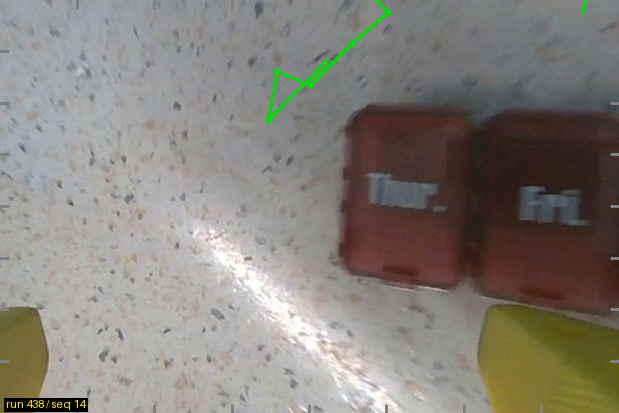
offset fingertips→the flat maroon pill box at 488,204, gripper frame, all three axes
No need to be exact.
Right 5 cm, up 1 cm, forward 3 cm
